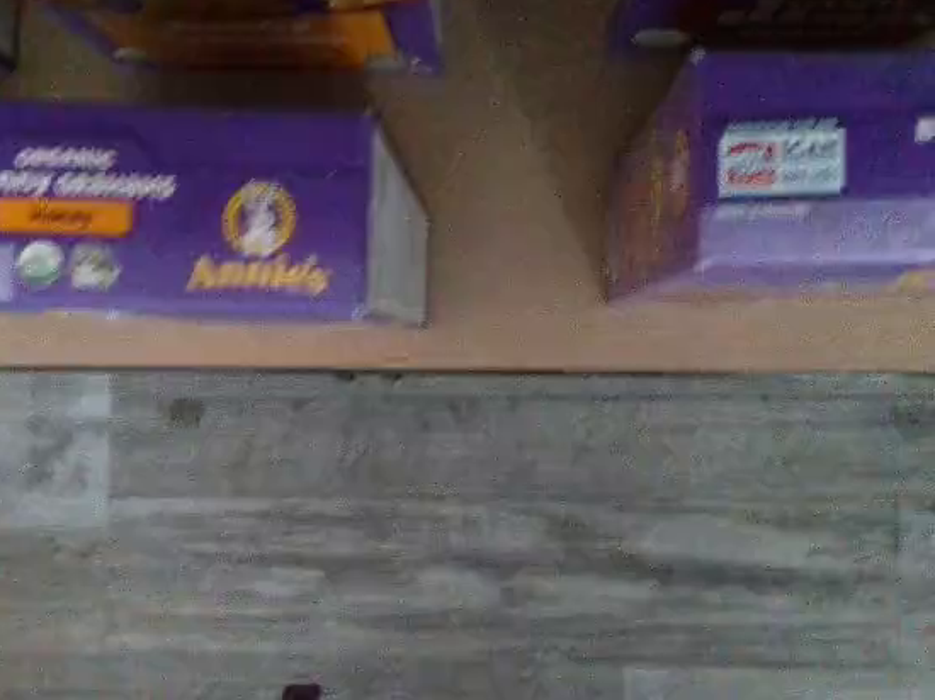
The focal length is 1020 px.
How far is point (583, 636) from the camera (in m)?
0.483
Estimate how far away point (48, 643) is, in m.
0.507
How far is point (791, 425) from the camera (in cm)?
47.9
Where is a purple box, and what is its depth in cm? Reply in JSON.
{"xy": [26, 208], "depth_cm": 23.5}
